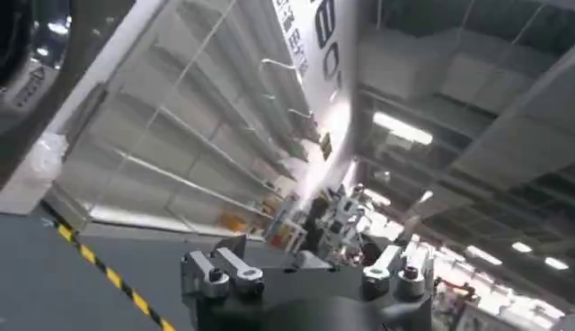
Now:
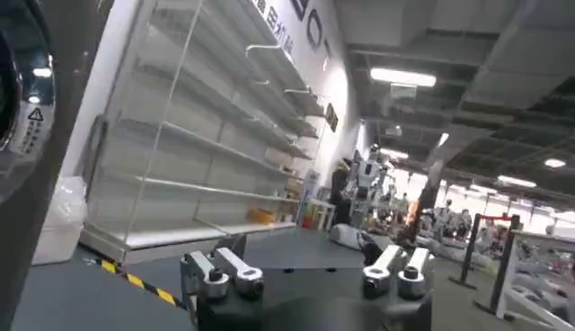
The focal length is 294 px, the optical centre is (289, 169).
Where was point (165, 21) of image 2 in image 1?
[192, 13]
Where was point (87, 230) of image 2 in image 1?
[54, 191]
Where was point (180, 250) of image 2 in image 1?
[144, 235]
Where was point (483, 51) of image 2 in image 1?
[480, 127]
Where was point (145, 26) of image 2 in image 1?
[171, 12]
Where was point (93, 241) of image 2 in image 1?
[58, 203]
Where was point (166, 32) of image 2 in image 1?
[190, 25]
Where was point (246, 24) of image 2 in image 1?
[268, 39]
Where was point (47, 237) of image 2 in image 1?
[10, 186]
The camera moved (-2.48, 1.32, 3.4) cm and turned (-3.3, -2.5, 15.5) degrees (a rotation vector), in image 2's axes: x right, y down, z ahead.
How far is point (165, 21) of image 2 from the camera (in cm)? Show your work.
In image 1: (192, 13)
Lens distortion: small
Corrected for the turn = (192, 13) rotated by (3.3, 2.5, -15.5) degrees = (163, 24)
Shift in y = 24 - 21 = 3 px, too small to triangulate
Depth: about 154.7 cm
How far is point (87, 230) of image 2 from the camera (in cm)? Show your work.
In image 1: (54, 191)
Lens distortion: small
Corrected for the turn = (54, 191) rotated by (3.3, 2.5, -15.5) degrees = (87, 232)
Shift in y = 232 - 230 = 2 px, too small to triangulate
Depth: about 150.0 cm
